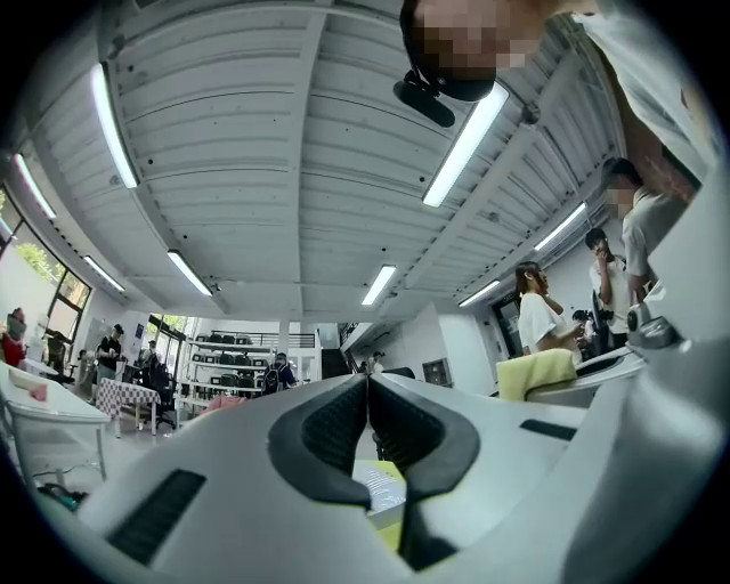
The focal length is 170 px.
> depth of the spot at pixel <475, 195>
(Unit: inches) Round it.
68 inches
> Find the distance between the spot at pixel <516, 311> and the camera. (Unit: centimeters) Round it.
427 centimeters
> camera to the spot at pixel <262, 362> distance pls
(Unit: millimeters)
2968 millimeters
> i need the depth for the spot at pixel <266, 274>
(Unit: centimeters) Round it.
270 centimeters
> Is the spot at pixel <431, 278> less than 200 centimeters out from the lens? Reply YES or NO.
NO
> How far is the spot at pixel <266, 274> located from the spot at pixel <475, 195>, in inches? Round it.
129 inches
